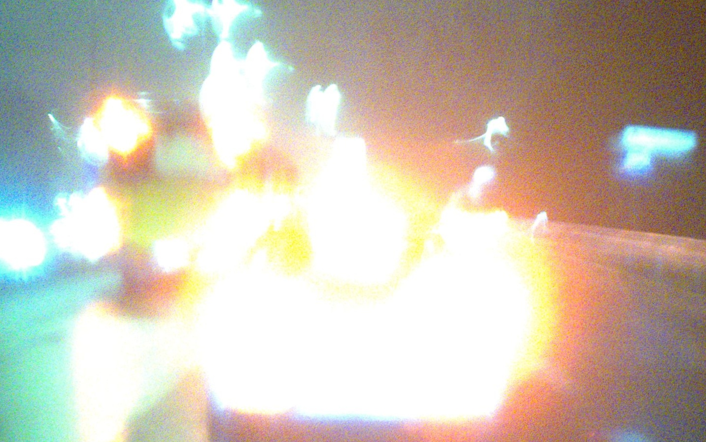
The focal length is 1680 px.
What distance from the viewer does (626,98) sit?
39512 millimetres

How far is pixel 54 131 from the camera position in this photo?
4262 centimetres

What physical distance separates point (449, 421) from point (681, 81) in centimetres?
3167

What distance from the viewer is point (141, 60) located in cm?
4282

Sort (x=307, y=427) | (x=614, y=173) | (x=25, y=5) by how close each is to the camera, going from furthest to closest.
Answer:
(x=25, y=5) → (x=614, y=173) → (x=307, y=427)

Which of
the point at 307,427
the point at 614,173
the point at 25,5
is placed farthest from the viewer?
the point at 25,5

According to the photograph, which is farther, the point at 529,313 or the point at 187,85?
the point at 187,85

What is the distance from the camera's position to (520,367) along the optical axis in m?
9.48

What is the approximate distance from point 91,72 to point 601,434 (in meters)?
32.6

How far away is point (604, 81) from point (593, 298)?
5.07 m

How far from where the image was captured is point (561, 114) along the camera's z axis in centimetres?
3984

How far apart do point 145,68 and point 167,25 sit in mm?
1207

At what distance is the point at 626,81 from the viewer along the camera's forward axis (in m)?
39.6

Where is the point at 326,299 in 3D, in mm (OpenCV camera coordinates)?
(-144, 419, 9030)

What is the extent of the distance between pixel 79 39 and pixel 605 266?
1426cm

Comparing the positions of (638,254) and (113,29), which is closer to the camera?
(638,254)

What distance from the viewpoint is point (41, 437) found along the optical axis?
36.0 ft

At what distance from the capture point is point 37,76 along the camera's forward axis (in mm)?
42373

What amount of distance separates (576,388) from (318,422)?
591 cm

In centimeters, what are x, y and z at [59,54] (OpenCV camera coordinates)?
(-739, -415, 4250)

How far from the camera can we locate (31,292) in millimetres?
27477

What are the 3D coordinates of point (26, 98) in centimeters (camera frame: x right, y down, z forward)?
(-824, -307, 4253)
